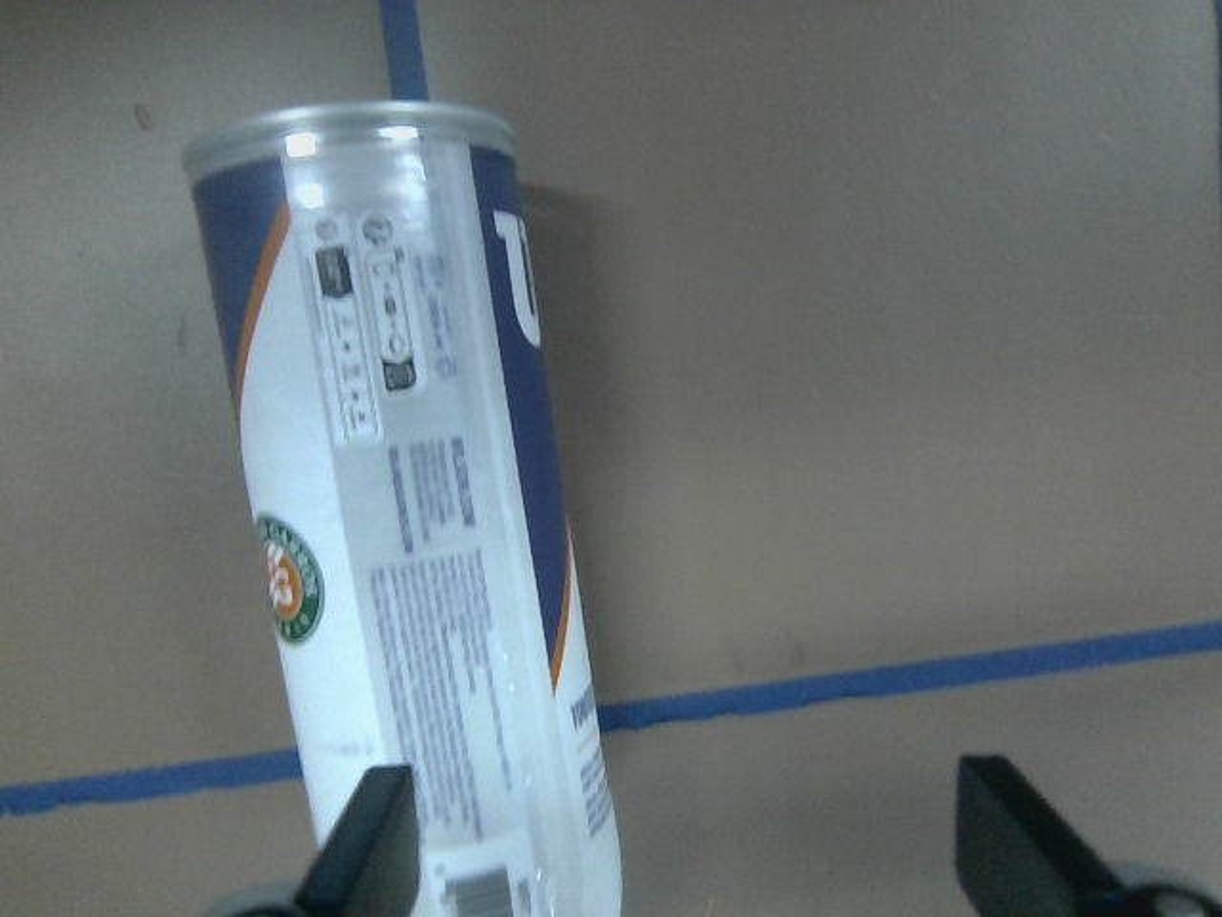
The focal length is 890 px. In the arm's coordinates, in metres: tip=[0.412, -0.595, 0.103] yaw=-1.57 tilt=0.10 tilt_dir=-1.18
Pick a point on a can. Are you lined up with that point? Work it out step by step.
Can: at (363, 228)
Spot straight below the gripper: (626, 631)
Gap right in the picture ~ -0.058 m
Gap up in the picture ~ 0.104 m
Picture right, in the arm's axes = (cos(yaw), sin(yaw)) = (cos(-1.57), sin(-1.57)) = (0.001, -1.000)
Picture up, in the arm's axes = (-sin(yaw), cos(yaw)) = (1.000, 0.001)
Move = gap right * picture right + gap up * picture up = -0.058 * (0.001, -1.000) + 0.104 * (1.000, 0.001) = (0.104, 0.058) m
Target = tip + move = (0.412, -0.595) + (0.104, 0.058) = (0.516, -0.537) m
Length of the move = sqrt(0.104**2 + 0.058**2) = 0.119 m
Lined up (within 0.02 m)? 0.119 >= 0.02, so no
